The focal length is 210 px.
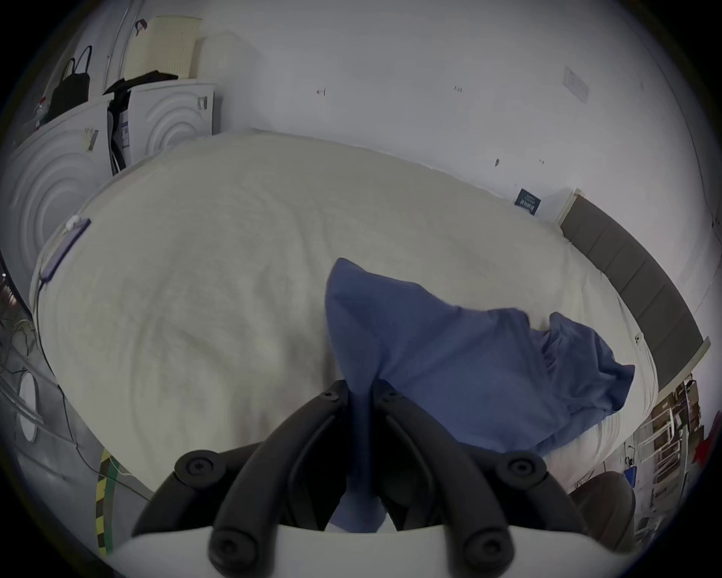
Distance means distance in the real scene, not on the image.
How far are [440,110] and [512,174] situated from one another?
21.55 inches

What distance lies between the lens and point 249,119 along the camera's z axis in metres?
0.863

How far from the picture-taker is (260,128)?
0.904 m

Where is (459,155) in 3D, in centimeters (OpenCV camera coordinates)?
(52.0, -71.5, 90.8)

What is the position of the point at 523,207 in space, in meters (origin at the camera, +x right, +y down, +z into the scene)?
(1.008, -0.515, 1.013)

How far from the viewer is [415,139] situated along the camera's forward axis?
0.894 meters

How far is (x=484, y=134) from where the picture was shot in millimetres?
799

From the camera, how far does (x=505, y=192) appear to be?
983mm

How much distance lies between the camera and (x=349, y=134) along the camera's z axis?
91.9 centimetres

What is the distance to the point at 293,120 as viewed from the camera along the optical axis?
2.878 feet

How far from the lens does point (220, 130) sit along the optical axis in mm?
892

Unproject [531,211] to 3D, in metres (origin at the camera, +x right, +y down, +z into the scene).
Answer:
(1.080, -0.500, 1.015)

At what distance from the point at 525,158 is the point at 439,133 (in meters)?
0.536

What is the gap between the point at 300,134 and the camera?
93.2cm

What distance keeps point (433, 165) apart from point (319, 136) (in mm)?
625

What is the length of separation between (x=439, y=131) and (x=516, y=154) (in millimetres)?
466
